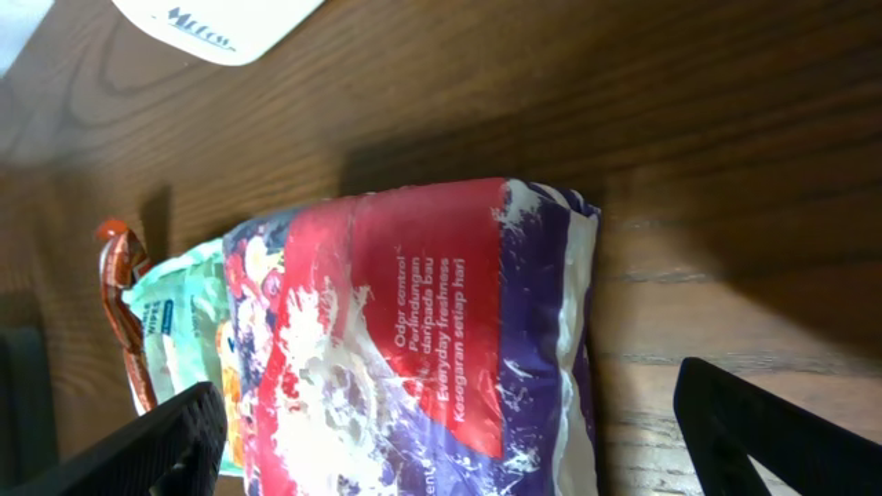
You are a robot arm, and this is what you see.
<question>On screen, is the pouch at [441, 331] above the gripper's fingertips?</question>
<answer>Yes.</answer>
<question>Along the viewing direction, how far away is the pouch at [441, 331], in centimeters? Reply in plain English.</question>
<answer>In this image, the depth of the pouch at [441, 331] is roughly 10.6 centimetres.</answer>
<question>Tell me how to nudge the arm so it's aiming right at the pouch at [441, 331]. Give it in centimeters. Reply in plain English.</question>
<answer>For a straight-on approach to the pouch at [441, 331], shift the end effector 0.1 centimetres right and 0.9 centimetres up.</answer>
